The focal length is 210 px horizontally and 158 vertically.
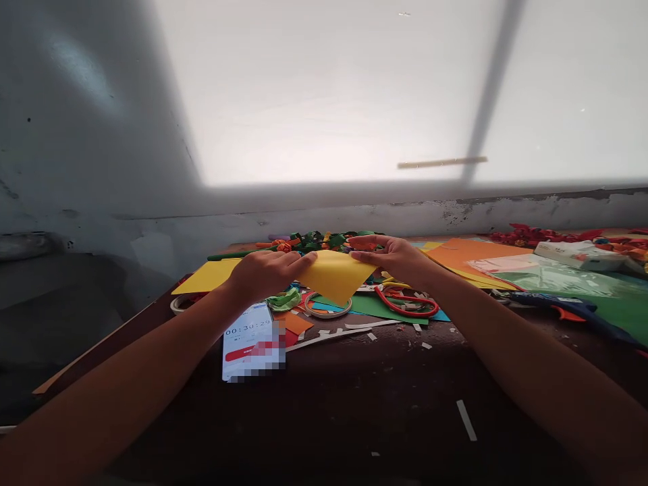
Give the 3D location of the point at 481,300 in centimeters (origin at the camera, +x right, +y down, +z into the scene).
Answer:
(18.0, 8.8, 23.9)

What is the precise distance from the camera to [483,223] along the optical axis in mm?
805

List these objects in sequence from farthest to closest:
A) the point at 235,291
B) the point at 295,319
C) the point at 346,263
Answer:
the point at 295,319 > the point at 346,263 > the point at 235,291

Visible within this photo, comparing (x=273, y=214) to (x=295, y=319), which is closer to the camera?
(x=295, y=319)

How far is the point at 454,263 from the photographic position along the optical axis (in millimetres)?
495

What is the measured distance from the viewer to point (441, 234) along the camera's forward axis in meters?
0.835

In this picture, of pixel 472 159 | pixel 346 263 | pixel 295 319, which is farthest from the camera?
pixel 472 159

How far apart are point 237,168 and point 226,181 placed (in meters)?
0.067

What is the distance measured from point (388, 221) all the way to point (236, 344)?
27.55 inches

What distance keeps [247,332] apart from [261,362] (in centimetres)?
6.3

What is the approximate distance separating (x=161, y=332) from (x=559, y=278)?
0.627 meters

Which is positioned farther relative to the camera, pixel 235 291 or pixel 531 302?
pixel 531 302

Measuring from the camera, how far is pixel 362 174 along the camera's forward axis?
0.715 m

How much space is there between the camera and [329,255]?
330 mm

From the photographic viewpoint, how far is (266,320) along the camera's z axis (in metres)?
0.332

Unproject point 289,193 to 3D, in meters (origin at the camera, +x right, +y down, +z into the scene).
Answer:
(-0.120, -0.228, 0.737)

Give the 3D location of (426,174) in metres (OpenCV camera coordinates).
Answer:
(0.352, -0.308, 0.715)

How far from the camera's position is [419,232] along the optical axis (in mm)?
836

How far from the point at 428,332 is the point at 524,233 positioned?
0.603 m

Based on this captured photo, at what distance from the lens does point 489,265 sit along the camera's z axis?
0.470 m

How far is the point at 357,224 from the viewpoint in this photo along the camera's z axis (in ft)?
2.657

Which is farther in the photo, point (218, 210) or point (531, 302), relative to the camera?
point (218, 210)

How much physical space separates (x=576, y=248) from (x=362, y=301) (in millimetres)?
525
